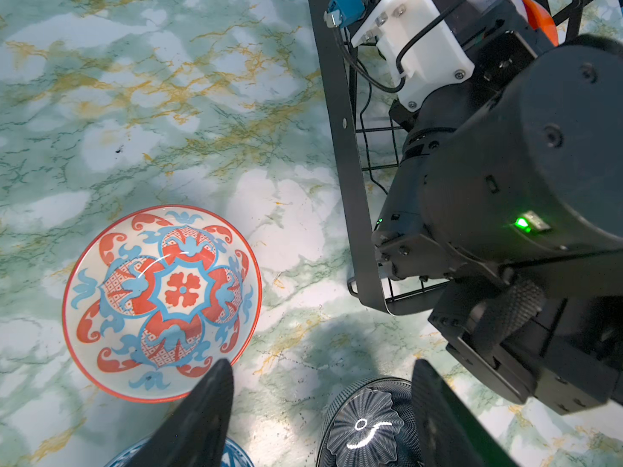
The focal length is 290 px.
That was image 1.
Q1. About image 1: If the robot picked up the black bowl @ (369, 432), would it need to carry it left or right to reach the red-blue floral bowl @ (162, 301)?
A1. left

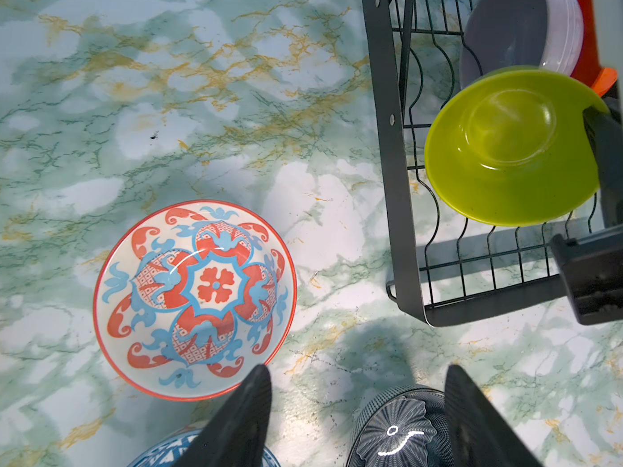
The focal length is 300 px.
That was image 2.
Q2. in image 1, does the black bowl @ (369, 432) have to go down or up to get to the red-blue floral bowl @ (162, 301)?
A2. up

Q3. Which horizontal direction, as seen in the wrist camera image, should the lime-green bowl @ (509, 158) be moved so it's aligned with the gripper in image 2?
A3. left

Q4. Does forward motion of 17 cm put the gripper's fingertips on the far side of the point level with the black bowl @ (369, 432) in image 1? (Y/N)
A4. Y

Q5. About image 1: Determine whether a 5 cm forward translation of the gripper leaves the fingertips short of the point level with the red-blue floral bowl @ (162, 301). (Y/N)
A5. Y

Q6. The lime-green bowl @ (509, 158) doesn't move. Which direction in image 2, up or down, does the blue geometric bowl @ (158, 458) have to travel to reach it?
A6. up

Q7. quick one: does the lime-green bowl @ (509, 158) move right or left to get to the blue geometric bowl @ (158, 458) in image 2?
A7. left

